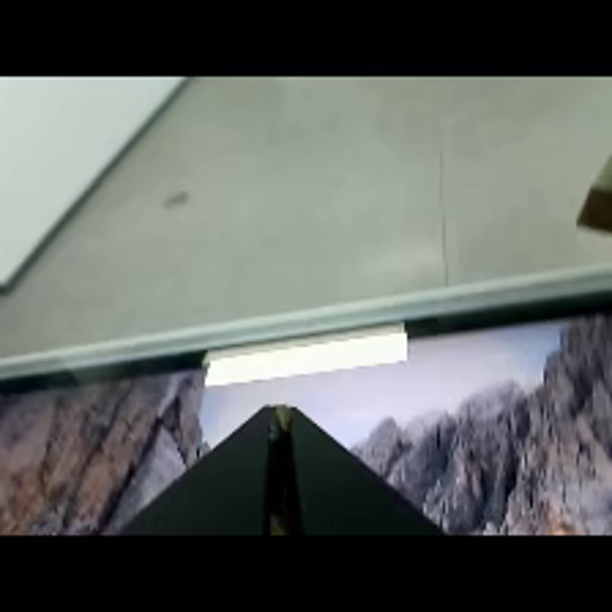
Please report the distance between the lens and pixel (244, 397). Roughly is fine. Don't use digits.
One thousand twenty-four millimetres
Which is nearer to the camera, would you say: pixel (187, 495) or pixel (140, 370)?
Pixel (187, 495)
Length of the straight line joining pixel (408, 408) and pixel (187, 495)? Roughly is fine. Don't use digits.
Eight hundred six millimetres
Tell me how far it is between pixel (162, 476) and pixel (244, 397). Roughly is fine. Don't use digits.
One hundred eighty-five millimetres
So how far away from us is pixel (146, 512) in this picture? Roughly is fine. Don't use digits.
One hundred five millimetres
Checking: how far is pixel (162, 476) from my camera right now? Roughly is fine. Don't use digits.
Nine hundred thirty-six millimetres
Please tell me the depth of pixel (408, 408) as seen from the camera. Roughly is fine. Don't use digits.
Eight hundred eighty-five millimetres
